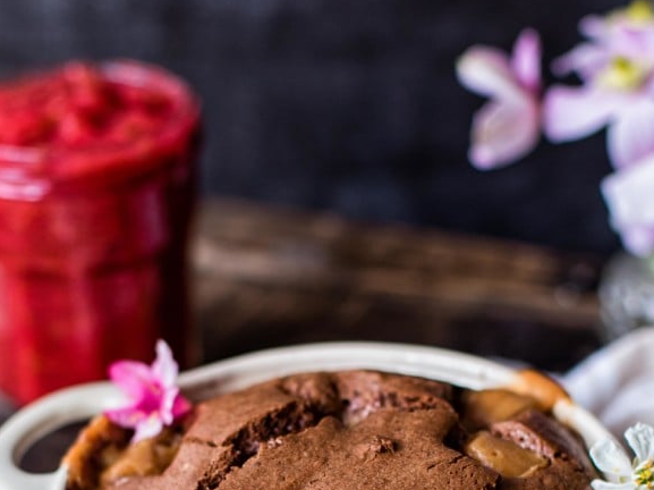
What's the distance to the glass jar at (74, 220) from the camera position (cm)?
about 67.6 centimetres
